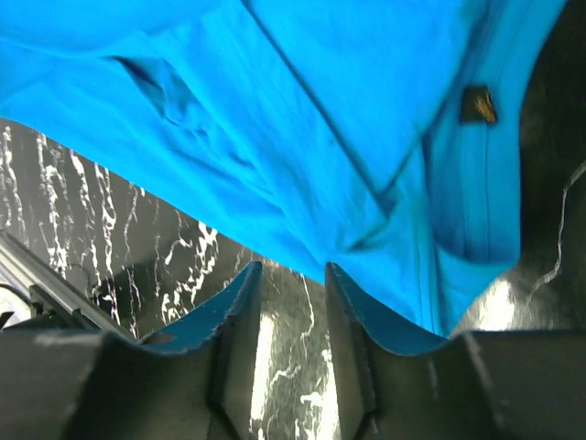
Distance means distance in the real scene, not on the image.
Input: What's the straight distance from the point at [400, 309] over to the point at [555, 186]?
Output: 9.4 cm
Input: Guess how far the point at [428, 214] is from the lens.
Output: 17.7 cm or so.
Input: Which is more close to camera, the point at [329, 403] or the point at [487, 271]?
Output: The point at [487, 271] sits closer.
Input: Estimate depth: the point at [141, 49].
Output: It's about 27.9 cm away.
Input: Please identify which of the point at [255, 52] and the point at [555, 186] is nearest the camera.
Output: The point at [555, 186] is closer.
